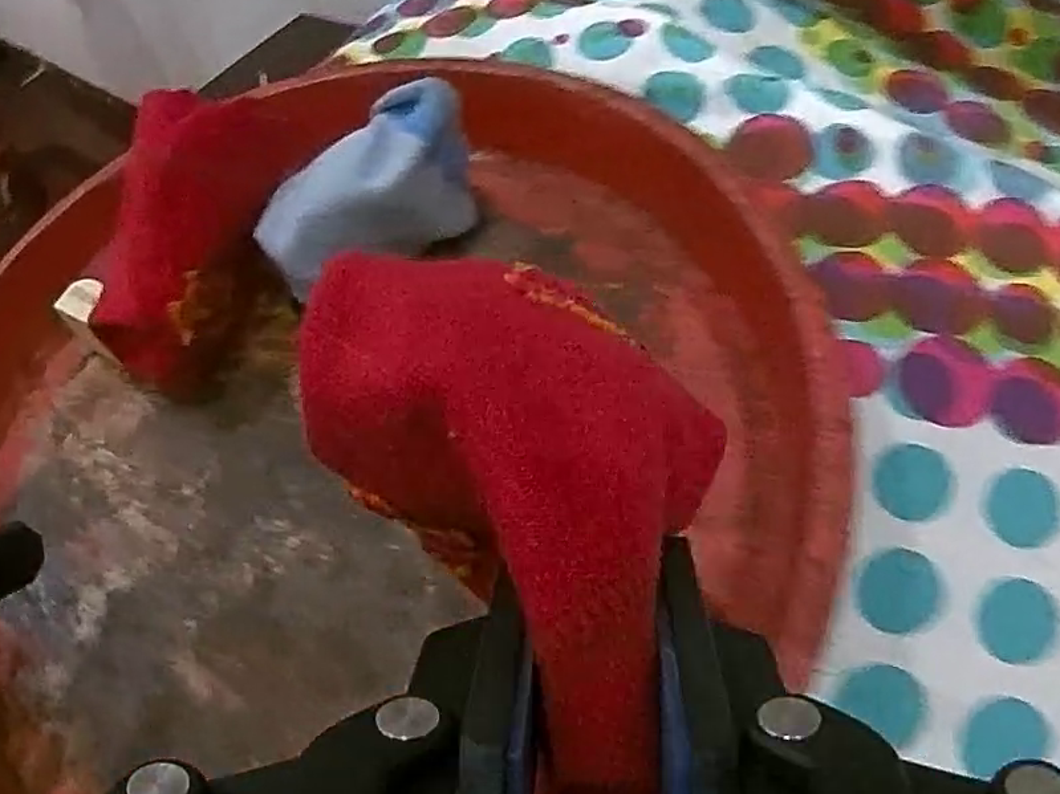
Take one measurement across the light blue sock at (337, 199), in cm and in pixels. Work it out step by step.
True size ≈ 7.5 cm
Edge pixels: (255, 233), (467, 147)
Size in the image = √((467 - 255)² + (233 - 147)²) = 229 px
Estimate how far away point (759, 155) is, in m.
0.297
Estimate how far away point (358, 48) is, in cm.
35.5
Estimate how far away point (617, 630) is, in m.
0.089
